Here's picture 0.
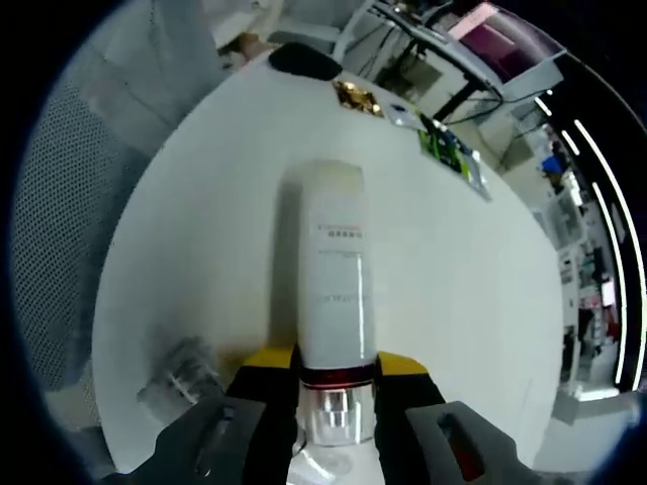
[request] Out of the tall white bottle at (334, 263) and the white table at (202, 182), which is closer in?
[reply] Closer: the tall white bottle
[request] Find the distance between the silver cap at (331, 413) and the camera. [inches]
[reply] 3.3 inches.
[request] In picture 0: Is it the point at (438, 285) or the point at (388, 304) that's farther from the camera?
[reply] That's the point at (438, 285).
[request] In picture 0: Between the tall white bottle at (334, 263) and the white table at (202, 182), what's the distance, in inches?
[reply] approx 4.5 inches
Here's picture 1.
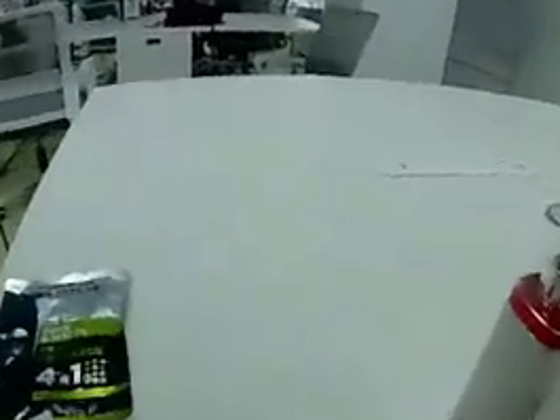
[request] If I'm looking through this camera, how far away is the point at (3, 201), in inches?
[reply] Its depth is about 79.8 inches.
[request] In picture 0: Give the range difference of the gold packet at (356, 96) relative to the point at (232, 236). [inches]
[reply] Depth difference is 3.9 inches.
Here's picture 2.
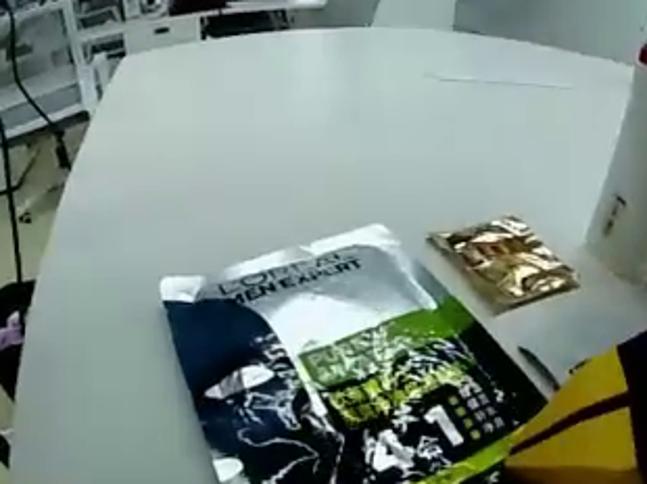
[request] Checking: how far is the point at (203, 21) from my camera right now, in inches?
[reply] Estimated at 84.8 inches.
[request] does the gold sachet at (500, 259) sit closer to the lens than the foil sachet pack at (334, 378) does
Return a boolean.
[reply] False
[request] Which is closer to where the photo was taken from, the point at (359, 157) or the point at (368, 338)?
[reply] The point at (368, 338) is in front.
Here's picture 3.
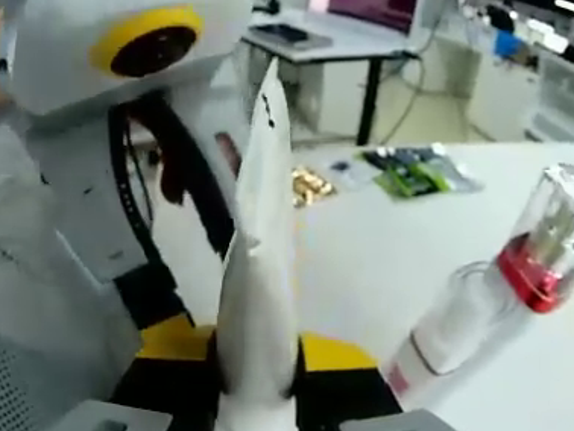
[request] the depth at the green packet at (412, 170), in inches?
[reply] Somewhere near 16.1 inches.
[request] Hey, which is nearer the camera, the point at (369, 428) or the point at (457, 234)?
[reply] Should be the point at (369, 428).
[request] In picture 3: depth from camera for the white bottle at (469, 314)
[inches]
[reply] It's about 4.1 inches away.
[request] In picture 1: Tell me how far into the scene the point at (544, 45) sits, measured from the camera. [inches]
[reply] I'd say 105.5 inches.
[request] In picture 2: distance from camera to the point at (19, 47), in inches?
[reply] The depth is 52.1 inches.
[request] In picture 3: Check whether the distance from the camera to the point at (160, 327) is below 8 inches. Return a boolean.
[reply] True
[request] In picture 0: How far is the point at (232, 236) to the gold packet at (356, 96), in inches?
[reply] Around 9.3 inches.
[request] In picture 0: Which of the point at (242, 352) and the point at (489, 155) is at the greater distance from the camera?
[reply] The farther one is the point at (489, 155).
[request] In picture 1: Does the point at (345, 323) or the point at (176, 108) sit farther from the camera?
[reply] It's the point at (176, 108).
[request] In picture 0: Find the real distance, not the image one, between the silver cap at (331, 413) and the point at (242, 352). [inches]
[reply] Roughly 2.5 inches.
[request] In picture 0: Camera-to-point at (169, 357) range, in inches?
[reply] The point at (169, 357) sits about 3.5 inches away.
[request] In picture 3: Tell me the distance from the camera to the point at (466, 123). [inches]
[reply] The camera is 103.4 inches from the point at (466, 123).
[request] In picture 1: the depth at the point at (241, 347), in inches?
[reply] It's 11.9 inches away.
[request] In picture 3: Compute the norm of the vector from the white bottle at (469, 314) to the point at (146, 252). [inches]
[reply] The distance is about 4.8 inches.
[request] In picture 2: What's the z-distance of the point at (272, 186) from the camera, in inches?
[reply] 11.3 inches.
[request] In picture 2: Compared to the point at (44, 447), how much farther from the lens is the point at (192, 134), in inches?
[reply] Estimated 9.9 inches.
